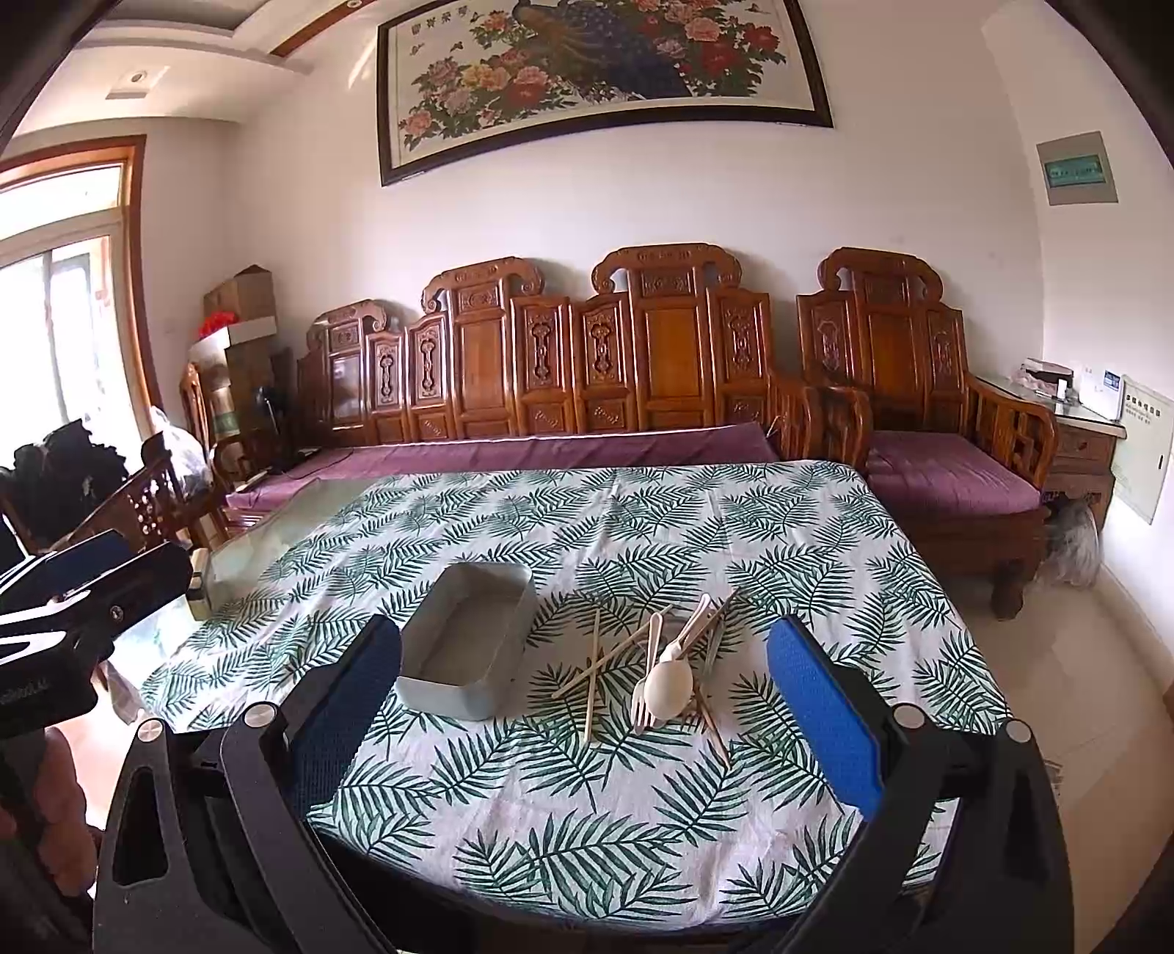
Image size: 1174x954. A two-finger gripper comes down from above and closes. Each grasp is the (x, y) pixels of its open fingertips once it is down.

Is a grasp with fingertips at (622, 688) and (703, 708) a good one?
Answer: Yes

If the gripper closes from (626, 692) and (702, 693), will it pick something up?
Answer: Yes

